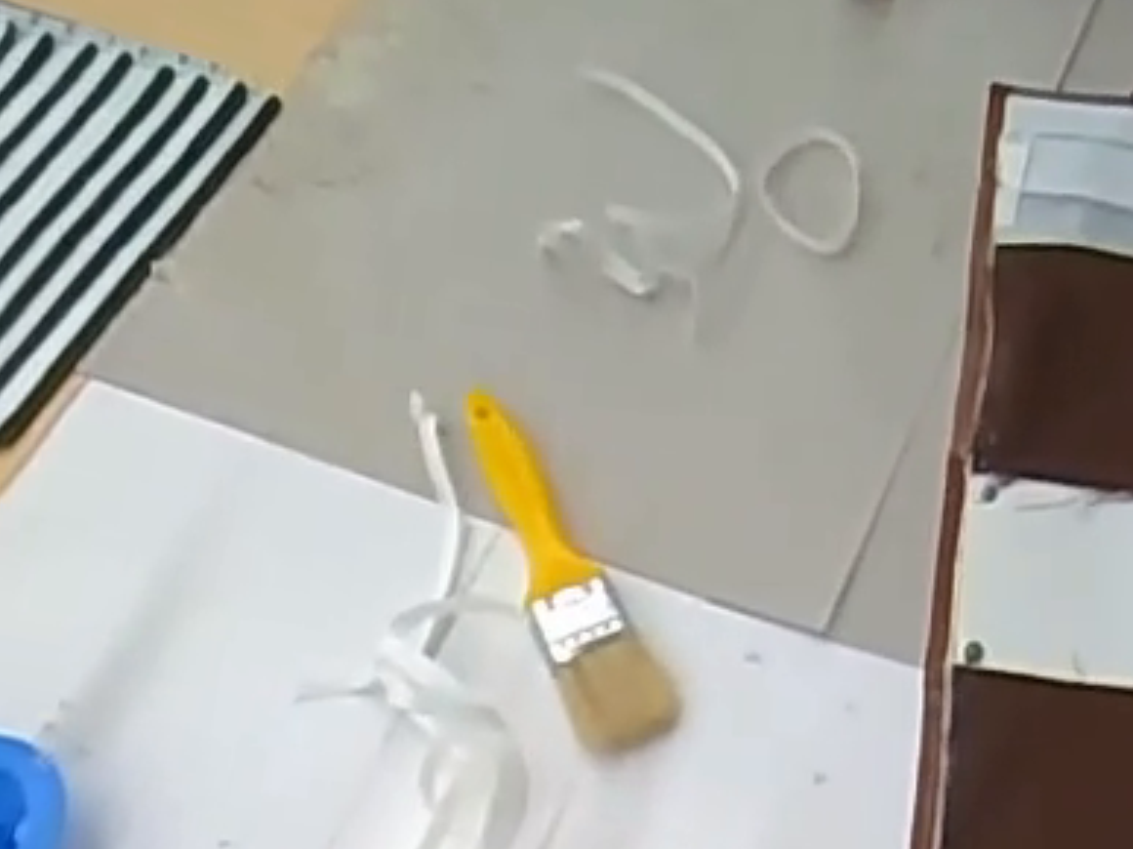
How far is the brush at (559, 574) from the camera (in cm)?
67.9
